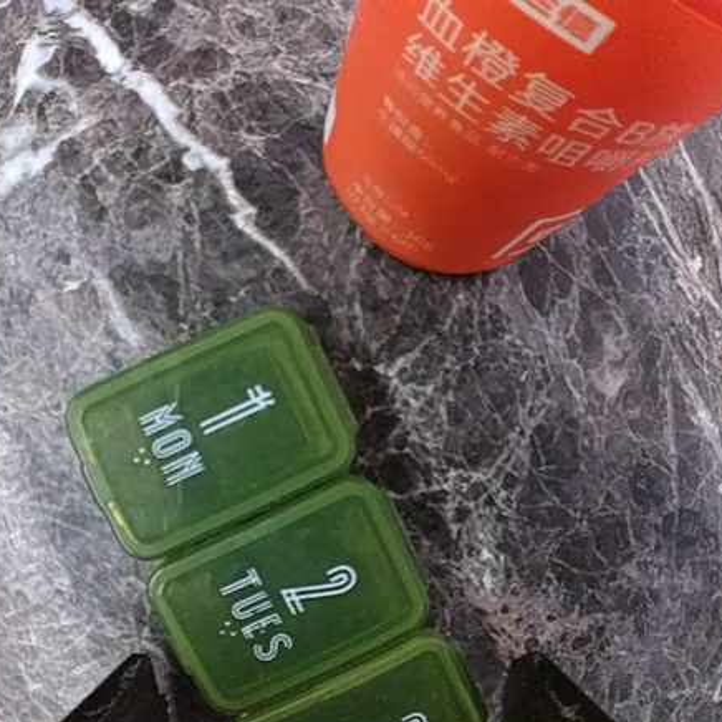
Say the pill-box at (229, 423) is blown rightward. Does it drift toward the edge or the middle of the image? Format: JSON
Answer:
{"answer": "the middle"}
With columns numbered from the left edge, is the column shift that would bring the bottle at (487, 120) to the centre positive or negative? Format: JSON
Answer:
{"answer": "negative"}
